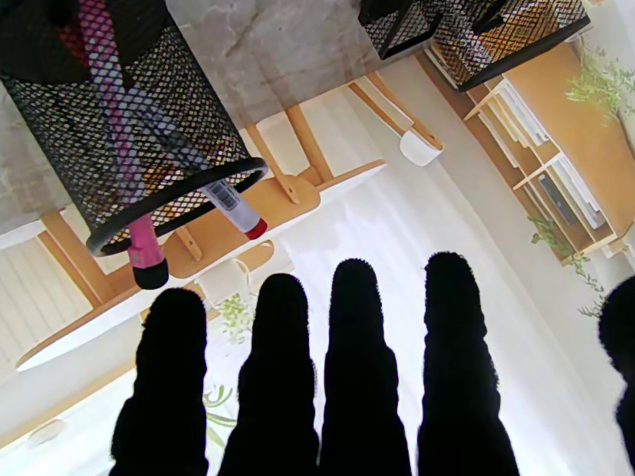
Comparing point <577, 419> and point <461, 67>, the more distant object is point <577, 419>.
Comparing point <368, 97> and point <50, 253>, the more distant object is point <368, 97>.
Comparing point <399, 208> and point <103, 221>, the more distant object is point <399, 208>.
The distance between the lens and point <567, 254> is 49.7 cm.
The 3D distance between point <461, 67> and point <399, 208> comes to 19.0 cm.
